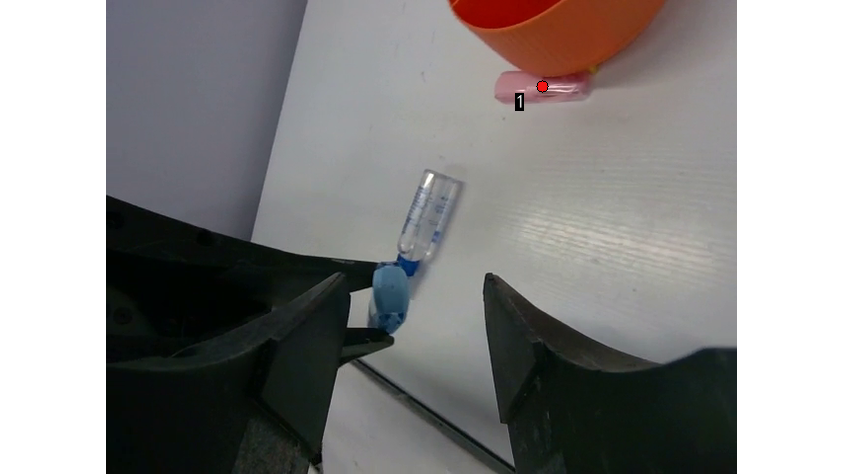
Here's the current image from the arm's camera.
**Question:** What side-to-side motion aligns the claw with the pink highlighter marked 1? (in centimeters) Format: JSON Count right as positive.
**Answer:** {"right_cm": 9.8}

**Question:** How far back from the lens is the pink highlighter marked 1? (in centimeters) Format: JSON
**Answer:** {"value_cm": 31.9}

